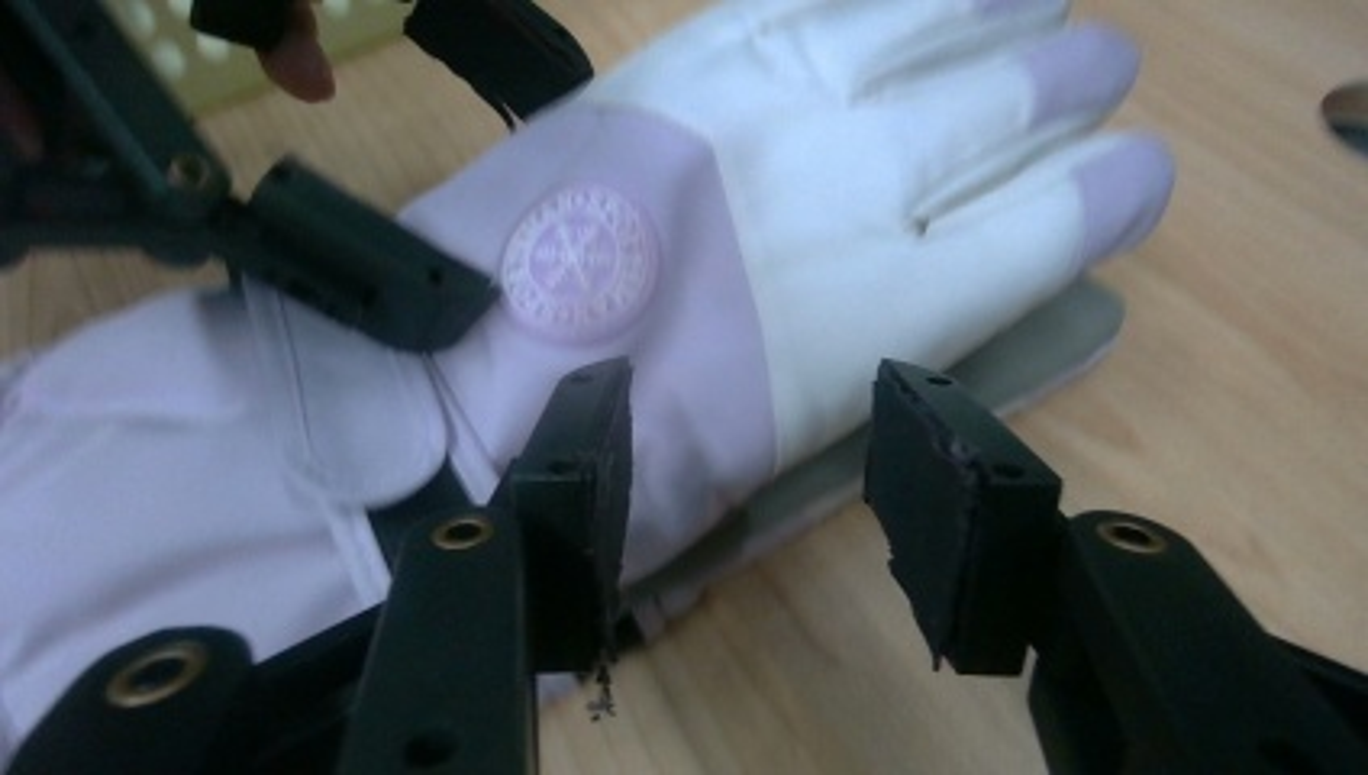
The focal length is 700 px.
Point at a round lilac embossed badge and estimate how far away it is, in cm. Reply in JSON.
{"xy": [582, 256], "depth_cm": 12.4}
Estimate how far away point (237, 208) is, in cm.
11.1
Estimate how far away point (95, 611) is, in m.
0.12
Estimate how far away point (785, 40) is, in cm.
14.4
